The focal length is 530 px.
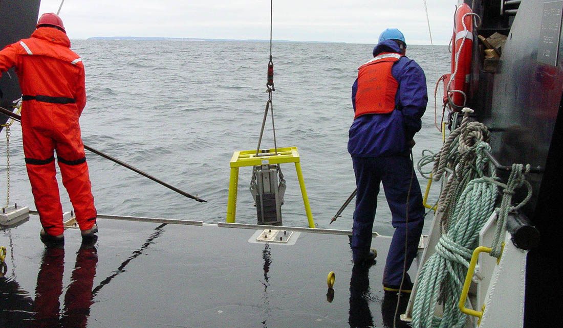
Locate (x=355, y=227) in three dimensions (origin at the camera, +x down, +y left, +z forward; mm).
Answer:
(448, -524, 3744)

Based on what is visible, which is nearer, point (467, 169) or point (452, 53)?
point (467, 169)

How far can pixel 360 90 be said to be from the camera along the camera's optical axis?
3469mm

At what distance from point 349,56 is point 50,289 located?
49412 mm

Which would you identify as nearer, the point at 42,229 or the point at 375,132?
the point at 375,132

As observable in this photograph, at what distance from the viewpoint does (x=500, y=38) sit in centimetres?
367

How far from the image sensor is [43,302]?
325 cm

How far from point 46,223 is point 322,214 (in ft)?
17.7

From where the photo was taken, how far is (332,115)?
59.3 ft

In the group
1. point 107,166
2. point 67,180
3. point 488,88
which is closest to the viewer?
point 488,88

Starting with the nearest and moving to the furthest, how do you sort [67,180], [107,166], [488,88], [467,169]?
[467,169] < [488,88] < [67,180] < [107,166]

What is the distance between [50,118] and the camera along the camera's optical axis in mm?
3852

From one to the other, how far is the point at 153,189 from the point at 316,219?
338 cm

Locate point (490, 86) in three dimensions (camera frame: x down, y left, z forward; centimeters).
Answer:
(-49, -131, 332)

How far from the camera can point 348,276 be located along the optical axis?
145 inches

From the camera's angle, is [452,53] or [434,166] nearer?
[434,166]

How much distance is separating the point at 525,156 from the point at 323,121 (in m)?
14.6

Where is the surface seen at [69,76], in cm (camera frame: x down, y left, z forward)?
(-65, 158, 393)

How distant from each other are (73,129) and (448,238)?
285cm

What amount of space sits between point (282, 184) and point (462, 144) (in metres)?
2.64

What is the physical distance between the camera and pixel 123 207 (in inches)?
352

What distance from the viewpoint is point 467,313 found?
97.0 inches

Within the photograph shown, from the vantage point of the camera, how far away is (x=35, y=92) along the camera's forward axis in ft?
12.5
